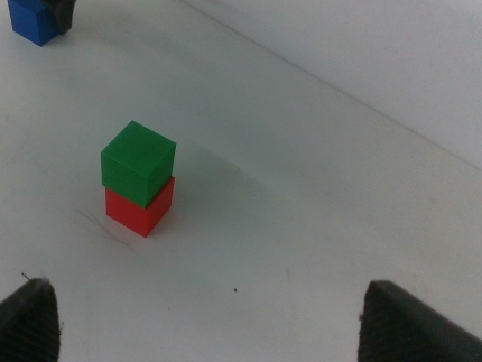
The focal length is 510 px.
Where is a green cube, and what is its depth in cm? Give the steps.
Position in the image: (137, 156)
Opposite edges: (119, 194), (153, 133)
Size in the image = √((153 − 119)² + (194 − 133)²) = 70 px
Actual size ≈ 6.7 cm
Distance from the camera = focal length × actual size ÷ size in the image = 510 × 6.7 ÷ 70 = 48.8 cm
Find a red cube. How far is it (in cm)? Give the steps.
Position in the image: (140, 217)
Opposite edges: (108, 215), (171, 205)
Size in the image = √((171 − 108)² + (215 − 205)²) = 64 px
Actual size ≈ 6.6 cm
Distance from the camera = focal length × actual size ÷ size in the image = 510 × 6.6 ÷ 64 = 52.6 cm
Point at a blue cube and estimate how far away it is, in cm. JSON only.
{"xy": [33, 20], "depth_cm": 64.5}
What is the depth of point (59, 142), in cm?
57.9
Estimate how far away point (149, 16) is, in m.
0.753
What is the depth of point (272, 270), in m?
0.512
